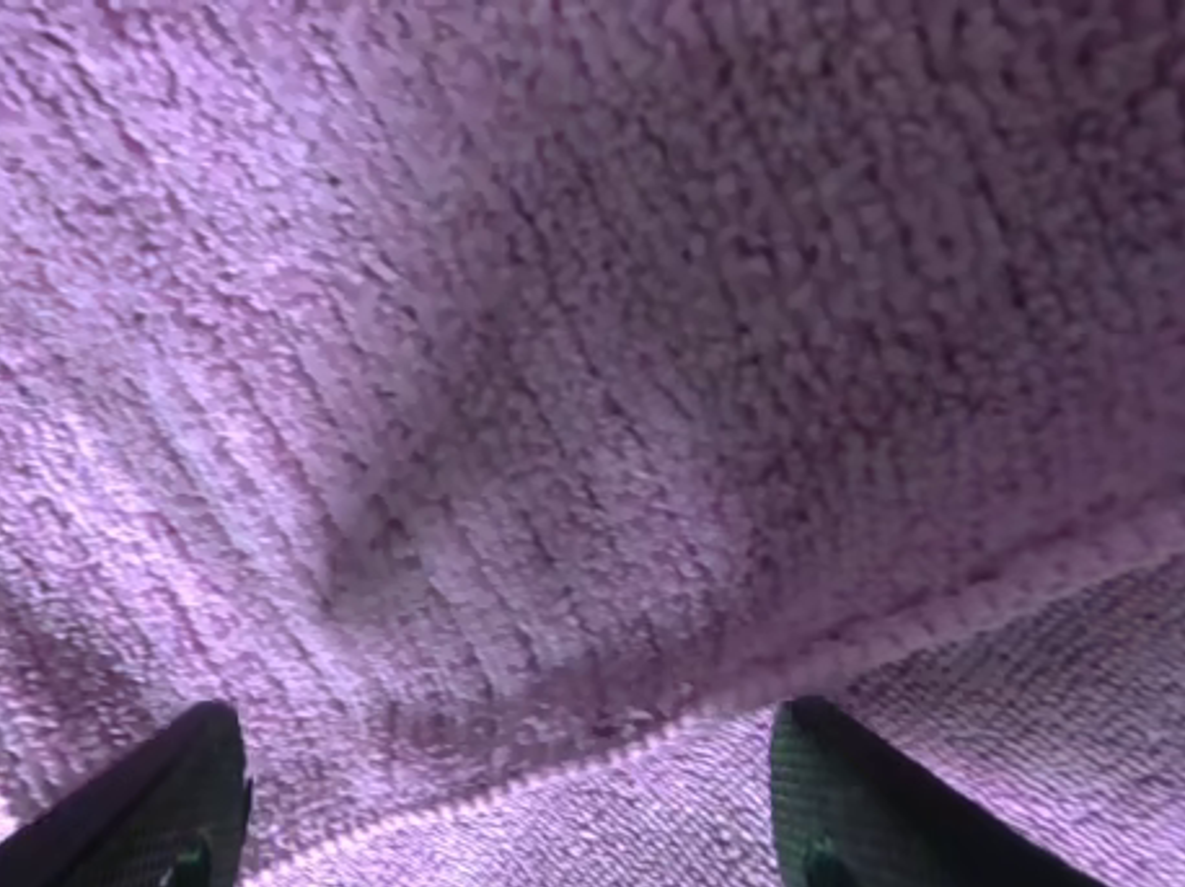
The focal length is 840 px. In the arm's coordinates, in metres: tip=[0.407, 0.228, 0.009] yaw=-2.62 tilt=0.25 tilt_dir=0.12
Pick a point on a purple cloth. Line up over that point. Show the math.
Purple cloth: at (469, 384)
Going straight down, the gripper lands at: (521, 688)
Gap right in the picture: about -0.006 m
Gap up in the picture: about 0.042 m
Picture right, in the arm's axes = (cos(yaw), sin(yaw)) = (cos(-2.62), sin(-2.62)) = (-0.867, -0.498)
Picture up, in the arm's axes = (-sin(yaw), cos(yaw)) = (0.498, -0.867)
Move = gap right * picture right + gap up * picture up = -0.006 * (-0.867, -0.498) + 0.042 * (0.498, -0.867) = (0.026, -0.033) m
Target = tip + move = (0.407, 0.228) + (0.026, -0.033) = (0.433, 0.195) m
Length of the move = sqrt(0.026^2 + (-0.033)^2) = 0.042 m
Lined up to begin with (within 0.02 m)? 0.042 >= 0.02, so no
